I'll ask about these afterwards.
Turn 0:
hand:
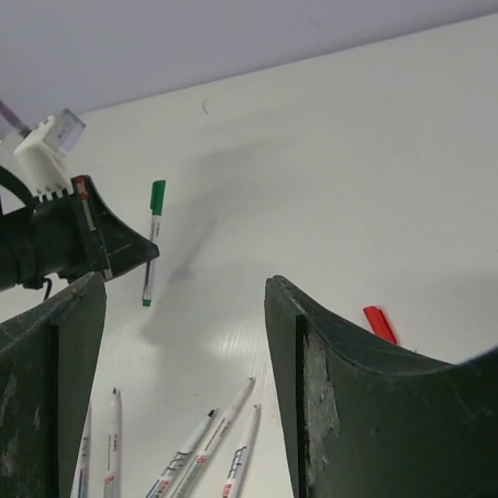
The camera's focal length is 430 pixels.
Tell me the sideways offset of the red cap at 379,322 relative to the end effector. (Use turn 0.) About 0.149m to the right, I think.
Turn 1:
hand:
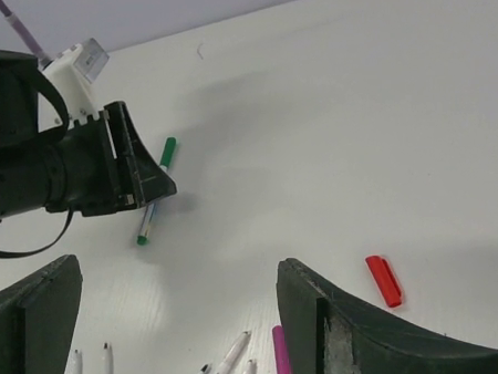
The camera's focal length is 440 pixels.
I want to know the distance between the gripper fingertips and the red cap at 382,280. Estimated at 0.234m.
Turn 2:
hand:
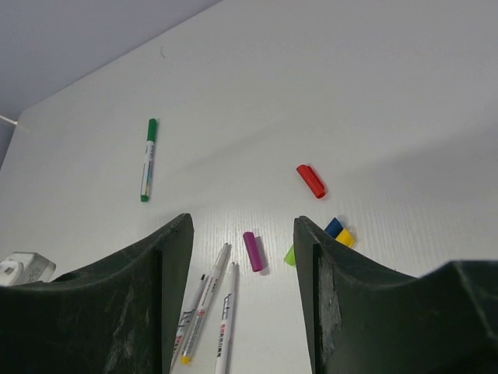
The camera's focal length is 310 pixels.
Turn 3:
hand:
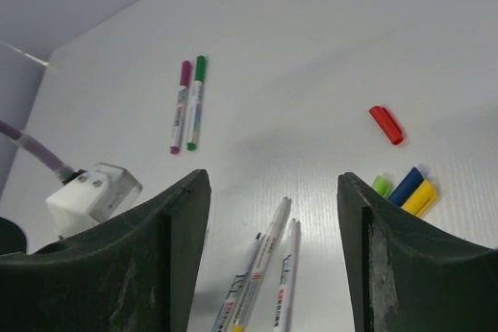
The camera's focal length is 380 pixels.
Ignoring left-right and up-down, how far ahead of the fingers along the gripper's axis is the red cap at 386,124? 0.138m along the approach axis.
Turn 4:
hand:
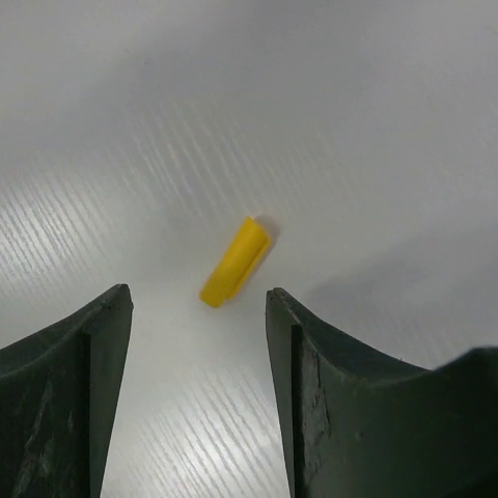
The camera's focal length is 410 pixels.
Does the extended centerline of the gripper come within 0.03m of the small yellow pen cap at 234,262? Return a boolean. True
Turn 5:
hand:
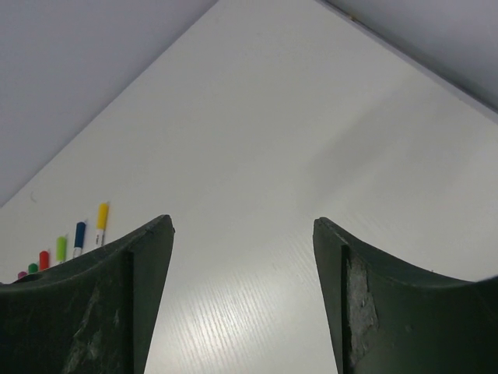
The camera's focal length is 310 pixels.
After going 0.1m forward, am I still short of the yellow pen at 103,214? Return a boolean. True
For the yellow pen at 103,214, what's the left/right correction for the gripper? Maybe 0.234m to the left.
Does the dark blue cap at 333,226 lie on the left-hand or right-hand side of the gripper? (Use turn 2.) Right.
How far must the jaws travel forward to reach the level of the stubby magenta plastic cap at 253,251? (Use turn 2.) Something like 0.067m.
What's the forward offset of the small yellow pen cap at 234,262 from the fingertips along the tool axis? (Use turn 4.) The small yellow pen cap at 234,262 is 0.024m ahead.
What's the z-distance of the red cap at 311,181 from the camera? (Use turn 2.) Approximately 0.320m.
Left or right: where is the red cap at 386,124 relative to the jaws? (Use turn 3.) My answer: right.
